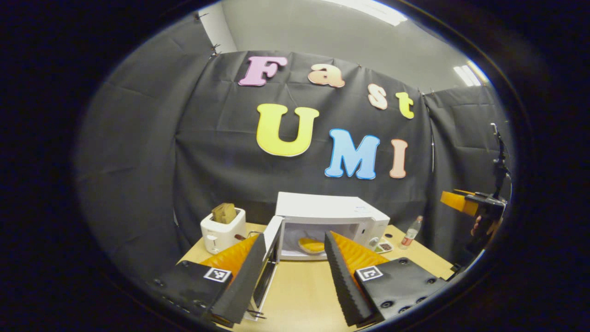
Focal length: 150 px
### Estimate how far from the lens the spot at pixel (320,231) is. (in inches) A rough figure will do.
27 in

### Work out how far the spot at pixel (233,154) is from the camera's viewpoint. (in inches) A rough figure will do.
29 in

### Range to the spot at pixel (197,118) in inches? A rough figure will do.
27 in

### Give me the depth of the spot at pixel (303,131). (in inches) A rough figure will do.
32 in

